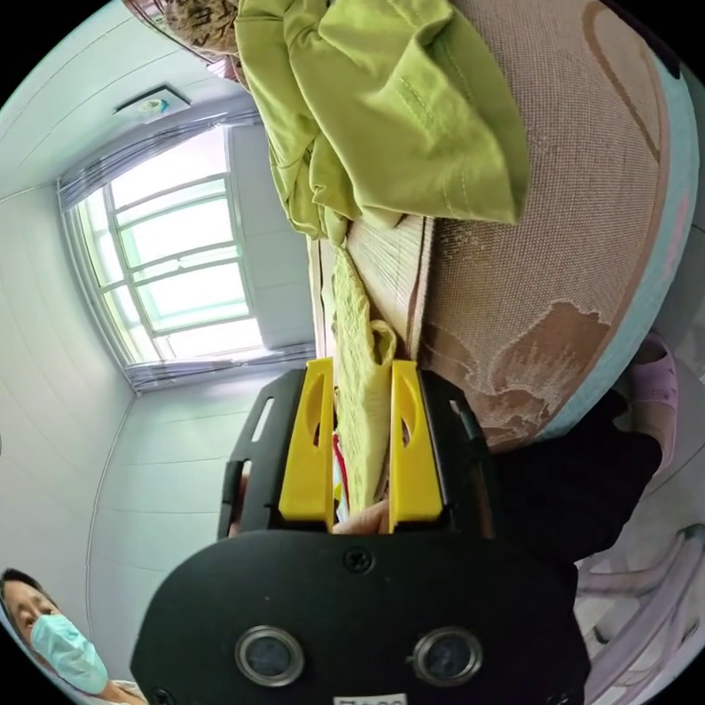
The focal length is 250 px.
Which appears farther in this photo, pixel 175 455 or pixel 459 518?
pixel 175 455

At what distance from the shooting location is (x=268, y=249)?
2881mm

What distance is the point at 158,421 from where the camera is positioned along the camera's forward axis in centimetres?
305.2

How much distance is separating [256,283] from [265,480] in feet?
11.15

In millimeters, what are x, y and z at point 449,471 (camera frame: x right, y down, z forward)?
(29, 36, 66)

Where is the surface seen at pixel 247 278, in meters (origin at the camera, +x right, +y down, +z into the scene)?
(-1.358, -0.979, 3.023)

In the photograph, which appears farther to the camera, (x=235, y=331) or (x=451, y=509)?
(x=235, y=331)

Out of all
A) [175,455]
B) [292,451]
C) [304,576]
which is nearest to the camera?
[304,576]

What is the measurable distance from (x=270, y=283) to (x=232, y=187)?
1.30 metres

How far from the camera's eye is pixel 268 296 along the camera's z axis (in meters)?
3.23

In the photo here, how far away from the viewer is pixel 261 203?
254.0cm

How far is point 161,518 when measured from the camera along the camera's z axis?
2.04 meters

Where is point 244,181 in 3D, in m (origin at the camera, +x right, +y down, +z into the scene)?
(-1.241, -1.965, 2.341)

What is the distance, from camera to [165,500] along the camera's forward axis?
7.276ft

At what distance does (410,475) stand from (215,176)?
11.224 ft

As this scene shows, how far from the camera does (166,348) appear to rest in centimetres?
327.6

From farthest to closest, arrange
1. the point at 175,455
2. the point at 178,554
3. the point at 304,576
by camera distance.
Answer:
the point at 175,455 → the point at 178,554 → the point at 304,576

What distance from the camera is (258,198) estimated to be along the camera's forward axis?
2499 mm

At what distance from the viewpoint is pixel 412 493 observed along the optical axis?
62mm

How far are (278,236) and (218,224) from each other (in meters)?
0.77

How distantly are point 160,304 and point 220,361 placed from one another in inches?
48.43

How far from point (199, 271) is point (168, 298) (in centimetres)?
61.5
